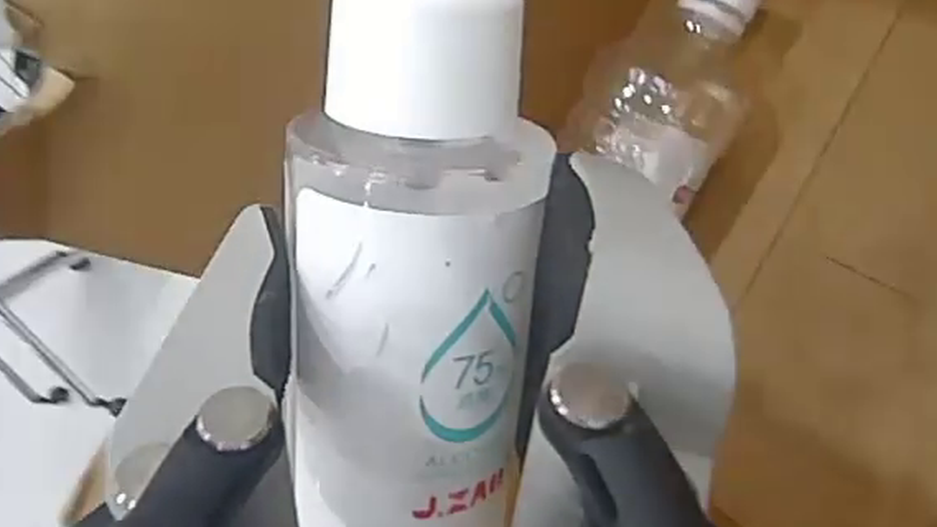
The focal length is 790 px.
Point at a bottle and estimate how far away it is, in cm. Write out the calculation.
Location: (419, 181)
Endpoints: (287, 189), (541, 220)
Size in the image = sqrt((541 - 287)^2 + (220 - 189)^2) = 256 px
True size ≈ 3.6 cm
Distance from the camera = focal length * true size / size in the image = 790 * 3.6 / 256 = 11.1 cm
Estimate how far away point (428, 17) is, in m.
0.101
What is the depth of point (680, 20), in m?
0.331
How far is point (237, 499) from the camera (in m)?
0.080
